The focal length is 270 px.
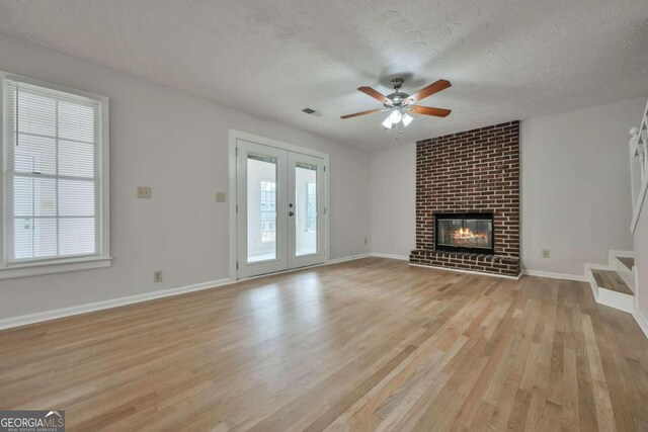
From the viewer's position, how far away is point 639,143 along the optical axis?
269 cm

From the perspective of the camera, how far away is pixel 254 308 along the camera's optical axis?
283cm

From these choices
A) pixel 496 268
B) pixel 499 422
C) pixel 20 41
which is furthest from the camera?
pixel 496 268

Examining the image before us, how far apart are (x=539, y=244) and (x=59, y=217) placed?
20.1ft

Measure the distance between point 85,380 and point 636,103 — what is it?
247 inches

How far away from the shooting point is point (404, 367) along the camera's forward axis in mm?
1713

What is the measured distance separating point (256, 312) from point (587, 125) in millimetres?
5077

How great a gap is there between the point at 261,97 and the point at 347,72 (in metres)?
1.22

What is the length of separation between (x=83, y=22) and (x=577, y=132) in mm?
5863

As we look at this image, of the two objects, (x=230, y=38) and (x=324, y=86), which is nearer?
(x=230, y=38)

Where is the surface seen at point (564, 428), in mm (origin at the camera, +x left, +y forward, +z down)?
(-1084, 1228, 959)

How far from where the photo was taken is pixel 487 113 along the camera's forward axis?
4047 millimetres

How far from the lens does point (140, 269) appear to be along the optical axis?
9.95 ft

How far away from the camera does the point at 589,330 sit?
225 centimetres

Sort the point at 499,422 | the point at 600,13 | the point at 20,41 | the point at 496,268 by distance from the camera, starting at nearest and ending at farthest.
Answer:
the point at 499,422, the point at 600,13, the point at 20,41, the point at 496,268

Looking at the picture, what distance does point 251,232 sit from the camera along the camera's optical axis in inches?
162

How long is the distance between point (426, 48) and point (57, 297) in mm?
4101

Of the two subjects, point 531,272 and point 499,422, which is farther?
point 531,272

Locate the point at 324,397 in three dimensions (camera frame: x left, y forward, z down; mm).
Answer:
(-3, 1448, 964)

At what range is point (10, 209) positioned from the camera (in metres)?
2.33

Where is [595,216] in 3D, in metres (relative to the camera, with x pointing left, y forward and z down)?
(-3.81, 3.81, 0.00)

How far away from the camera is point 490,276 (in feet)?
13.7

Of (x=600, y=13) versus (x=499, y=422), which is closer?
(x=499, y=422)
